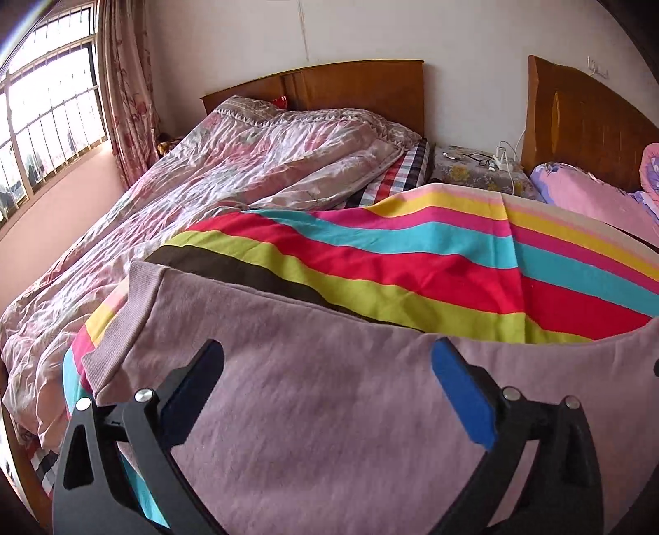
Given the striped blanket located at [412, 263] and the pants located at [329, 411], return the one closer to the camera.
the pants
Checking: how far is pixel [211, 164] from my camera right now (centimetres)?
about 110.0 cm
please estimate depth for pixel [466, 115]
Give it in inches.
about 40.7 in
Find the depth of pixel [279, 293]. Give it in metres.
about 0.221 m
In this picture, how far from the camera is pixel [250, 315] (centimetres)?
about 17.9 cm
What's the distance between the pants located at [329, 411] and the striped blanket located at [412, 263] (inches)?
about 6.9 in
